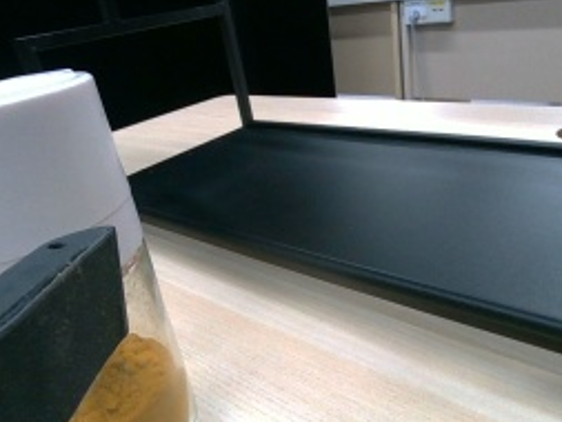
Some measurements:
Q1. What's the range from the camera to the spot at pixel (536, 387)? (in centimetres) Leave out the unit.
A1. 17.3

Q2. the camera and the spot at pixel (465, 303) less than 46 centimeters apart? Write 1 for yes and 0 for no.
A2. 1

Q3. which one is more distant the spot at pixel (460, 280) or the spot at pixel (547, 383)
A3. spot at pixel (460, 280)

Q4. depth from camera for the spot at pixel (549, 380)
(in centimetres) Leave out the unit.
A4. 17.5

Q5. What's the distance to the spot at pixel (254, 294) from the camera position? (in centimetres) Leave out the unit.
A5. 26.2

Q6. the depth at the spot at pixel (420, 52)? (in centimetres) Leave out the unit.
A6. 134.1

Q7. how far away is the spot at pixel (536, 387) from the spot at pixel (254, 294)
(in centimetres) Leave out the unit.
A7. 14.2

